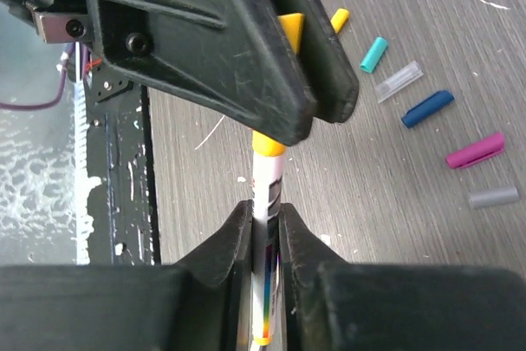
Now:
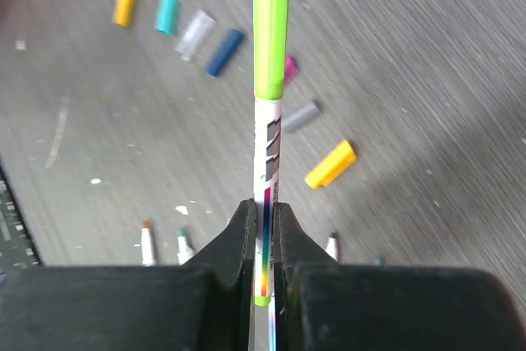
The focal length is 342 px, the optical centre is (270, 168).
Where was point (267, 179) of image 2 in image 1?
moved
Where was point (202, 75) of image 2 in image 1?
[391, 120]
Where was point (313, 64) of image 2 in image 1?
[521, 151]
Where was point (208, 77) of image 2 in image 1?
[398, 124]
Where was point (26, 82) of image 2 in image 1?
hidden
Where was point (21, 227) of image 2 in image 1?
[147, 193]
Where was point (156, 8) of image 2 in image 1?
[362, 43]
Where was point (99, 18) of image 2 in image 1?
hidden
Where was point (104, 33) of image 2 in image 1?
hidden
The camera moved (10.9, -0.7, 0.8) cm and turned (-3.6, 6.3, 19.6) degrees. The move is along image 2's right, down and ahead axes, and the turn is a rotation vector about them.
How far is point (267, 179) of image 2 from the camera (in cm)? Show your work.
Match in image 1: it moved, so can't triangulate
Depth by eye ≈ 13.7 cm
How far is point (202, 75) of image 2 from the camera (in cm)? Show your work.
Match in image 1: (391, 120)
Lens distortion: small
Corrected for the turn = (391, 120) rotated by (3.6, -6.3, -19.6) degrees = (326, 69)
Parallax in x = 326 - 202 = 124 px
Pixels from centre = 326 - 270 = 56 px
Depth = (focal length * move right - pixels from centre * move ahead) / parallax = (342 * 10.9 - 56 * 0.8) / 124 = (3727.8 - 44.8) / 124 = 3683 / 124 = 29.7 cm
